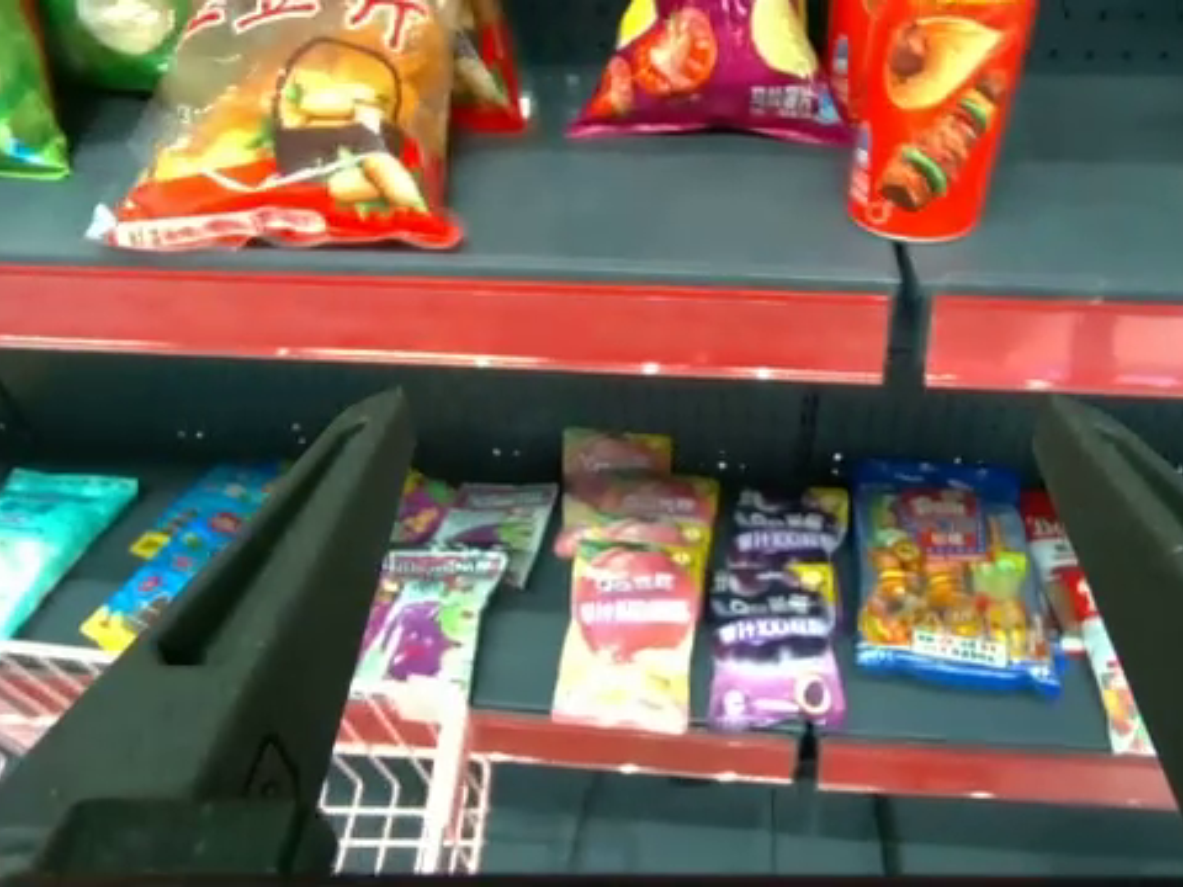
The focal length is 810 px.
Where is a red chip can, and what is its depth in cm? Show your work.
Location: (947, 45)
Edge pixels: (857, 92), (1002, 130)
Size in pixels = sqrt((1002 - 857)^2 + (130 - 92)^2) = 150 px
Physical size ≈ 6.6 cm
Distance from the camera = focal length * physical size / size in pixels = 810 * 6.6 / 150 = 35.6 cm
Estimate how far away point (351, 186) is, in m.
0.373
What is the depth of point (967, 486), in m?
0.767
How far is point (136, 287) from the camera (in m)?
0.383
